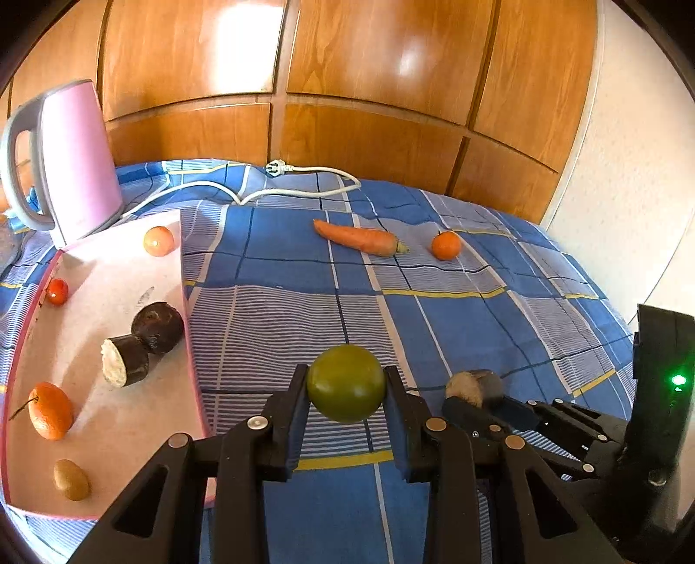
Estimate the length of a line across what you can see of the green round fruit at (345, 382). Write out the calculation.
True span ≈ 3.3 cm
Endpoints: (335, 346), (357, 421)
Span in the image = √((357 - 335)² + (421 - 346)²) = 78 px
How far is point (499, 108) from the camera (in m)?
0.396
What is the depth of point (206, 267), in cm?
24.4
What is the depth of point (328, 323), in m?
0.221
